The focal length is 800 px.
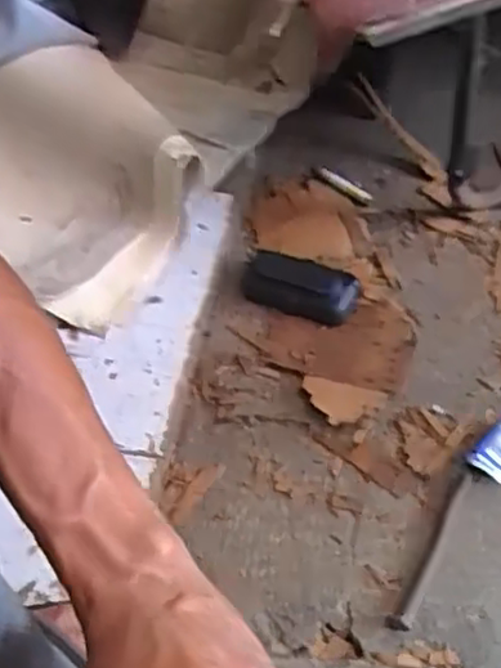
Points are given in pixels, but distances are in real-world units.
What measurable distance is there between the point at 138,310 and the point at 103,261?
5.4cm

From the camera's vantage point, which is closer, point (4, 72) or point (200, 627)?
point (200, 627)

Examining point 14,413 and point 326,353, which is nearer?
point 14,413

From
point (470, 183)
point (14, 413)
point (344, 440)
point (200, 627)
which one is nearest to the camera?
point (200, 627)

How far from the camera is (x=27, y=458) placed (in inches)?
14.32

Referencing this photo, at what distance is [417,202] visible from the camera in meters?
0.831

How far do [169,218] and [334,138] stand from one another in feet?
0.718

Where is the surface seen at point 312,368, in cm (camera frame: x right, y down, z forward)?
(5.6, 3.3, 71.7)

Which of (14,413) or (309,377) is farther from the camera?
(309,377)

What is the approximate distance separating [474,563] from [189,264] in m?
0.380

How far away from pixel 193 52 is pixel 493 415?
51.9cm

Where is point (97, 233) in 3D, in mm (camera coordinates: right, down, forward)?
(-139, -87, 781)

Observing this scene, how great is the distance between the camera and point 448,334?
2.367 feet

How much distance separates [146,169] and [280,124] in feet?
0.603

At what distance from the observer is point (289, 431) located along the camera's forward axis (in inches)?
27.05

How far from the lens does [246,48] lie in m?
0.901

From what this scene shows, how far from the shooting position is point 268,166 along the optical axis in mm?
881

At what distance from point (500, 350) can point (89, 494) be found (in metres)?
0.455

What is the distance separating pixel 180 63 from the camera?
3.023 ft

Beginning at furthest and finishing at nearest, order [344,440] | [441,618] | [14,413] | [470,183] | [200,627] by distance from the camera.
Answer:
[470,183]
[344,440]
[441,618]
[14,413]
[200,627]

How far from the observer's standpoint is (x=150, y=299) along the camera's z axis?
0.761 m

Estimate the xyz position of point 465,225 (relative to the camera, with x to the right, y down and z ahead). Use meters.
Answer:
(0.209, -0.101, 0.794)

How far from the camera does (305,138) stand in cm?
88.3
